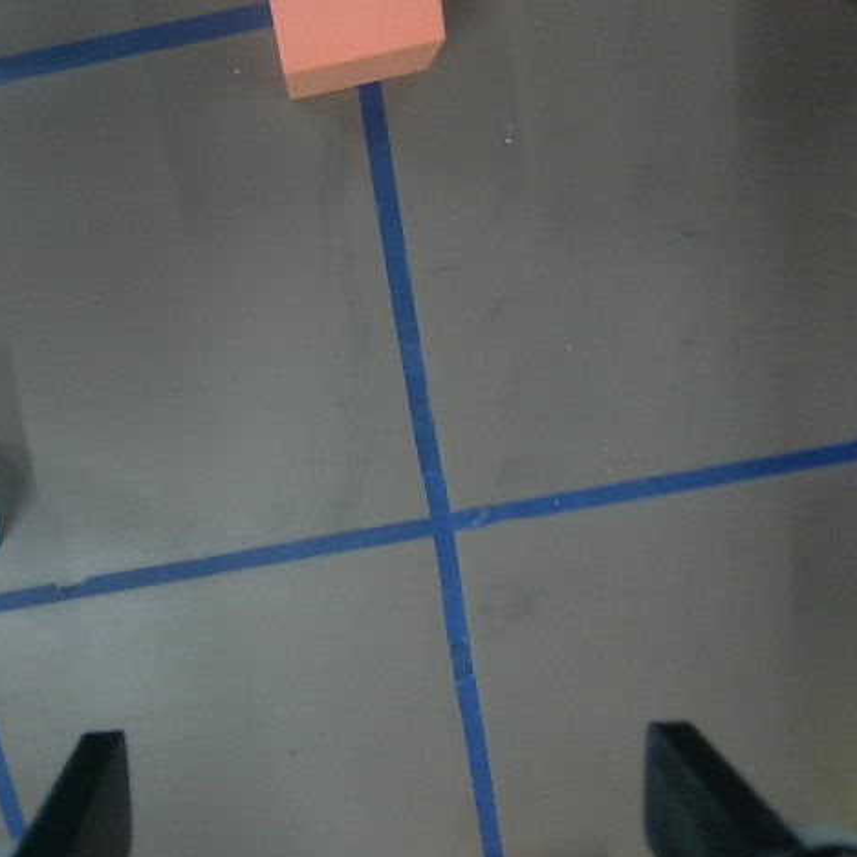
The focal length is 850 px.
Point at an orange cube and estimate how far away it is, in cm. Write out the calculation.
Position in the image: (337, 44)
Edges: (279, 49), (438, 49)
Size in the image = 438 - 279 = 159 px
Real size ≈ 5.9 cm
Distance = focal length × real size / size in the image = 850 × 5.9 / 159 = 31.5 cm
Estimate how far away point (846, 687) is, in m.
0.423
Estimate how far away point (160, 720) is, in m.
0.431
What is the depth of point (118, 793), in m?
0.139
